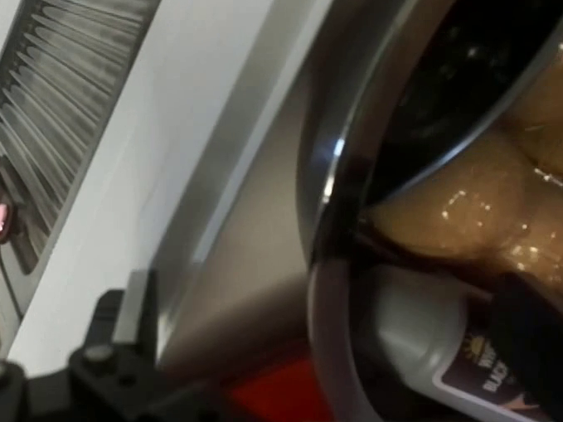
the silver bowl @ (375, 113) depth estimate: 152mm
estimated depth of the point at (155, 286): 149mm
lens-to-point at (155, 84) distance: 188mm
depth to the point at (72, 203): 207mm
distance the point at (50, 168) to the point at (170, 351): 133mm
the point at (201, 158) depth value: 161mm
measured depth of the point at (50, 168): 274mm
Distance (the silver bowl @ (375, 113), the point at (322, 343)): 62mm
